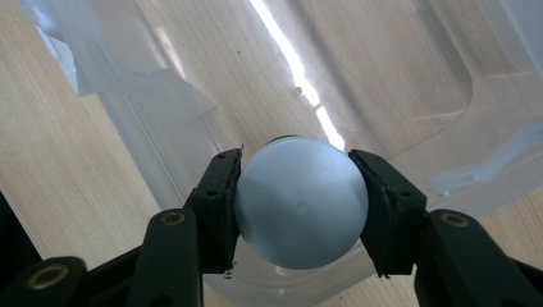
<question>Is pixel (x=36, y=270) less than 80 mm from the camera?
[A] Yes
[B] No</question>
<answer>A</answer>
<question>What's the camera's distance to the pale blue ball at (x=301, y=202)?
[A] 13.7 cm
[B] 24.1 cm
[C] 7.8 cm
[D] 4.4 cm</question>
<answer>C</answer>
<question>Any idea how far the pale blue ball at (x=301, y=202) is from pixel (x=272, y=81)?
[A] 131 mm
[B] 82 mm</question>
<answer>A</answer>
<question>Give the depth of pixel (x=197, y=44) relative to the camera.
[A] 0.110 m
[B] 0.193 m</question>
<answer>B</answer>
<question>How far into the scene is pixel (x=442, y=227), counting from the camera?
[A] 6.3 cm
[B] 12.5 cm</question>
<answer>A</answer>
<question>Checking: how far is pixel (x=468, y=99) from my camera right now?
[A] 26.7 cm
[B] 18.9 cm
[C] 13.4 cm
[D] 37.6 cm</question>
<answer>B</answer>
